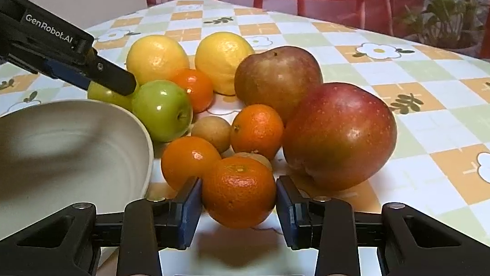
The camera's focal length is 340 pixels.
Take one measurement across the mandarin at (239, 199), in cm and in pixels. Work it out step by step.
Real size ≈ 3.1 cm
Opposite edges: (239, 154), (239, 228)
Size in the image = 228 - 154 = 74 px
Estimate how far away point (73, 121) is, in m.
0.254
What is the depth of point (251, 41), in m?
0.431
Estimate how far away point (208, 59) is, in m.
0.289
